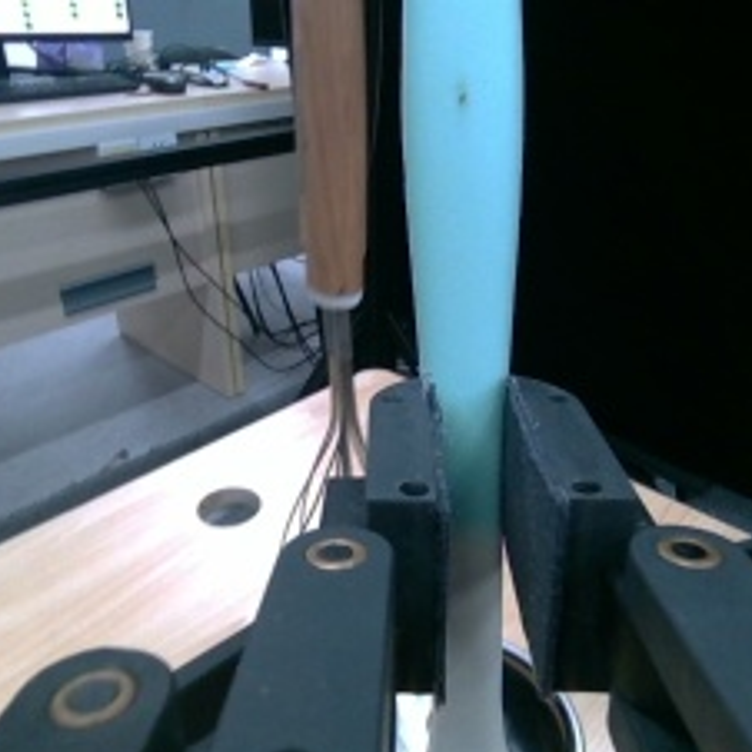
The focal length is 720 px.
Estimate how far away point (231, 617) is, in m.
0.47
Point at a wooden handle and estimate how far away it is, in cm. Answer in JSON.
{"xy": [331, 68], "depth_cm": 18.7}
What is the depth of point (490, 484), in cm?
10.3
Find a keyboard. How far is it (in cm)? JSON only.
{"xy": [31, 91], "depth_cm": 146.4}
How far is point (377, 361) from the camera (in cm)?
160.5
